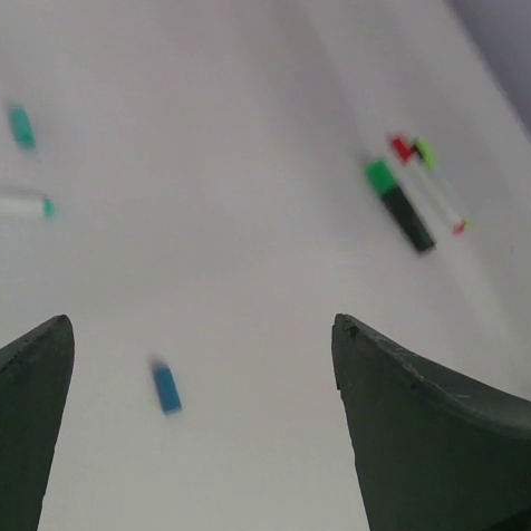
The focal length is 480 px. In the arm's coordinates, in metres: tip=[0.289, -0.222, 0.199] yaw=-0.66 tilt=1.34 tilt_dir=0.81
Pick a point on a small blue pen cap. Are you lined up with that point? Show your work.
Small blue pen cap: pixel (167, 393)
Going straight down, the gripper lands at: (98, 413)
Offset right in the picture ≈ 0.045 m
Offset up in the picture ≈ 0.015 m
Picture right, in the arm's axes = (cos(yaw), sin(yaw)) = (cos(-0.66), sin(-0.66)) = (0.790, -0.613)
Picture up, in the arm's axes = (-sin(yaw), cos(yaw)) = (0.613, 0.790)
Move = offset right × picture right + offset up × picture up = 0.045 × (0.790, -0.613) + 0.015 × (0.613, 0.790) = (0.045, -0.016) m
Target = tip + move = (0.289, -0.222) + (0.045, -0.016) = (0.334, -0.238) m
Distance to move = √(0.045² + (-0.016)²) = 0.048 m
Lined up (within 0.02 m)? 0.048 ≥ 0.02, so no
